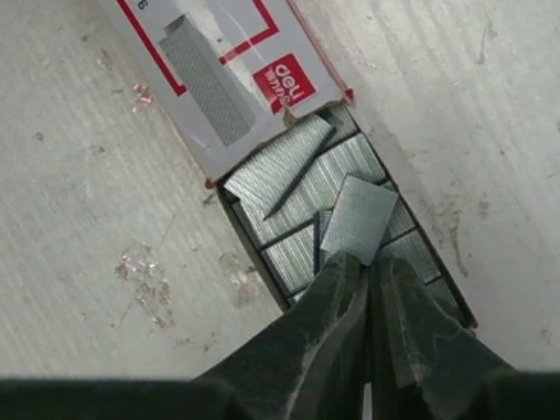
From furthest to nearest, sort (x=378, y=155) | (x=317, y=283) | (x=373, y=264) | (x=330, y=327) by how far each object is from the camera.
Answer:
(x=378, y=155)
(x=373, y=264)
(x=317, y=283)
(x=330, y=327)

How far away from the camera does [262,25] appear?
0.139 m

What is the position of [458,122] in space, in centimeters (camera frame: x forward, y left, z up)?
(15.3, -4.3, 2.1)

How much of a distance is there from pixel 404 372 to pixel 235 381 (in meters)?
0.020

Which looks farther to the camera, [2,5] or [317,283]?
[2,5]

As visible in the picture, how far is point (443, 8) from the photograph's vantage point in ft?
0.493

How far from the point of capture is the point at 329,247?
0.489 ft

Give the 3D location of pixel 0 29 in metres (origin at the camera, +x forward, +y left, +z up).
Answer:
(0.170, 0.067, 0.044)

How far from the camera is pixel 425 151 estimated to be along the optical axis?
15.5cm

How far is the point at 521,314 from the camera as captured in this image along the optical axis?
0.509 feet

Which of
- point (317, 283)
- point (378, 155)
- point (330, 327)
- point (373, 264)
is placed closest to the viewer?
point (330, 327)

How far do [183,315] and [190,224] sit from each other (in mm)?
23

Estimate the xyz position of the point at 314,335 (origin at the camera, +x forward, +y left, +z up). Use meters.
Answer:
(0.093, -0.005, -0.017)

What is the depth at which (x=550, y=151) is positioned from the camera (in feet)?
0.491

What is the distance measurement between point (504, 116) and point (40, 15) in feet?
0.376

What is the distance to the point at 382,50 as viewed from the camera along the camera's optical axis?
154 mm

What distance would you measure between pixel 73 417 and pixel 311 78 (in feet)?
0.374

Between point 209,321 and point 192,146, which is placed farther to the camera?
point 209,321

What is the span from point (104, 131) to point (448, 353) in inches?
4.42

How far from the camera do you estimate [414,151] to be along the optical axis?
15.5 cm

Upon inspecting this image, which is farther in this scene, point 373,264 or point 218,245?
point 218,245

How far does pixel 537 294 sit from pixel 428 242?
3.0 cm

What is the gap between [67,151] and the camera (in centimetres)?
17.1
